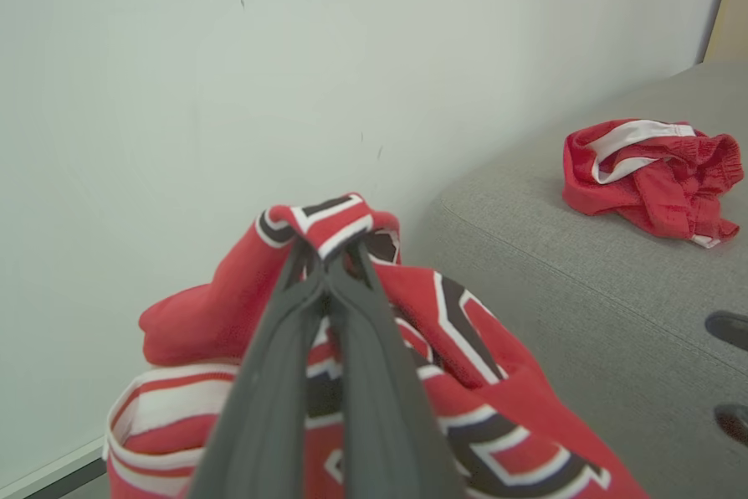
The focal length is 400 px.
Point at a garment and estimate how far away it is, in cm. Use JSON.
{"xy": [650, 171], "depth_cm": 41.4}
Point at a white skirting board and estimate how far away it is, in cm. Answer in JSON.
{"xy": [63, 466], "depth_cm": 53.4}
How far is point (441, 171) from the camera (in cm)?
74.9
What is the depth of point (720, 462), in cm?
31.6
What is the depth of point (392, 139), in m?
0.653
